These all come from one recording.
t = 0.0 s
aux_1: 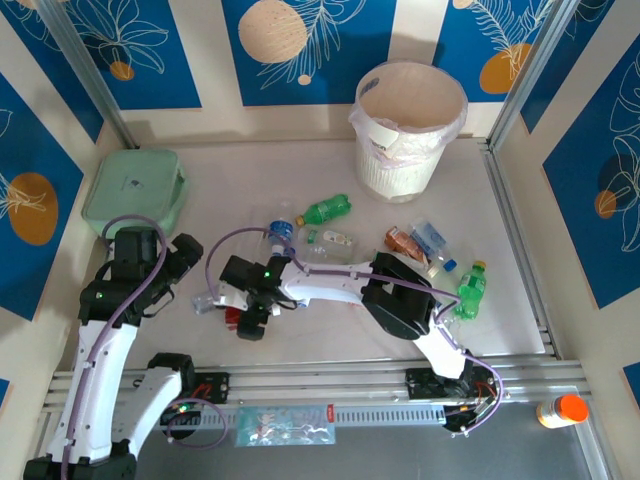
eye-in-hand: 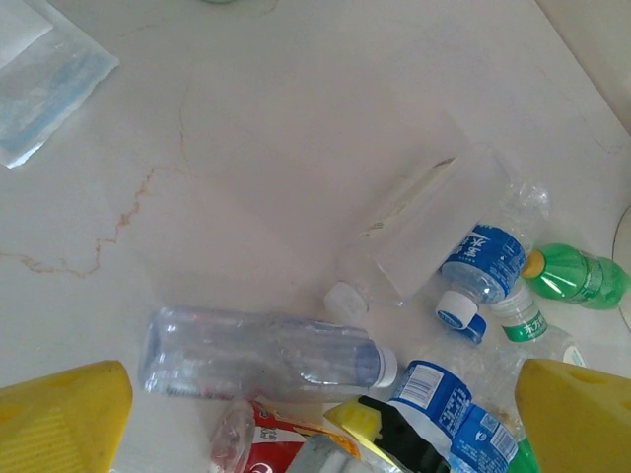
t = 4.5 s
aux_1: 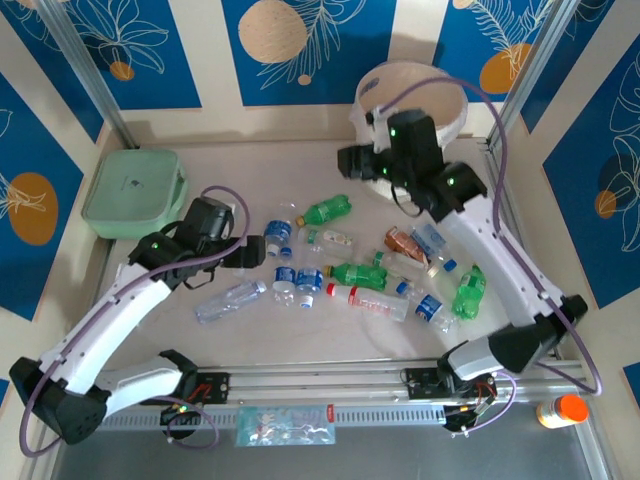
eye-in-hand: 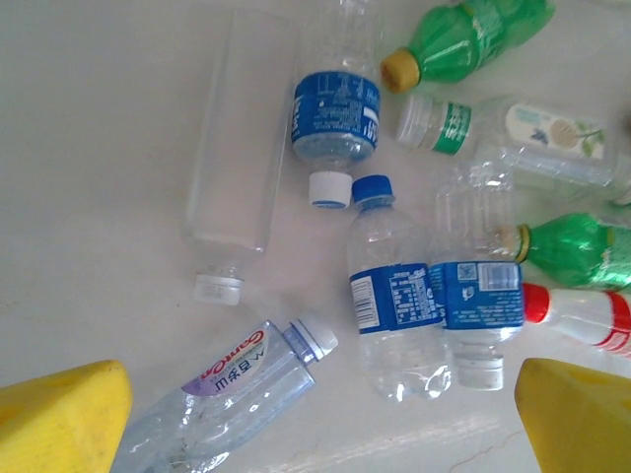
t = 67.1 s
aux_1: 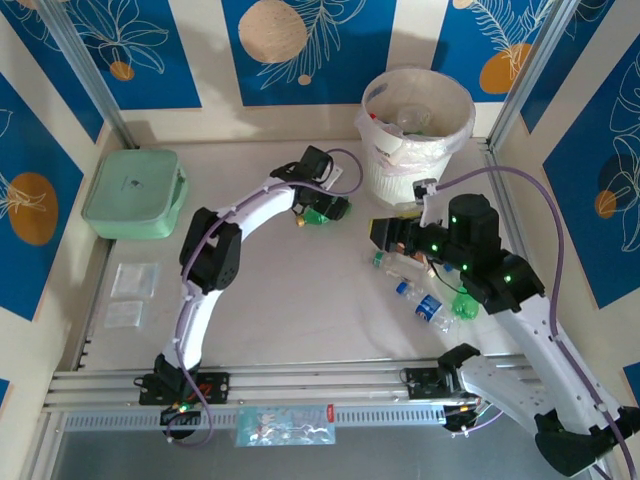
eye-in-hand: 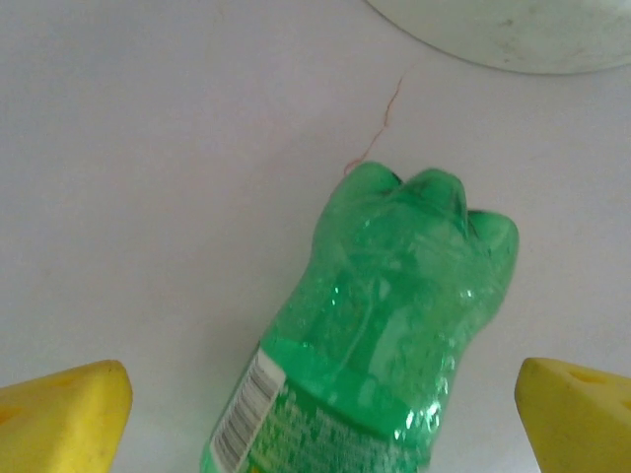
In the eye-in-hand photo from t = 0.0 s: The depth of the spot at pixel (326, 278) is 32.4 cm.
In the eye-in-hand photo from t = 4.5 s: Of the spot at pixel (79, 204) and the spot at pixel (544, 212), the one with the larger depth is the spot at pixel (544, 212).
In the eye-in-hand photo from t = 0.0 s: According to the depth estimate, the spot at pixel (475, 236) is 34.7 cm from the camera.
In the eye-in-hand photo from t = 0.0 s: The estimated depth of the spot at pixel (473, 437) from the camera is 31.7 cm.
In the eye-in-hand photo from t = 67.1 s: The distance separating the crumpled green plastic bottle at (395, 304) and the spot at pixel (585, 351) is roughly 10.4 cm.
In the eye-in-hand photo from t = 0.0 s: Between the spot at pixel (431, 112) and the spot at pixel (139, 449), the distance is 38.0 cm.
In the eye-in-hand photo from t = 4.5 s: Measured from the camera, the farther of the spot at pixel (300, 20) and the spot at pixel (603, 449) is the spot at pixel (300, 20).
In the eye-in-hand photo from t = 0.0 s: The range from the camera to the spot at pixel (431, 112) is 39.1 cm.
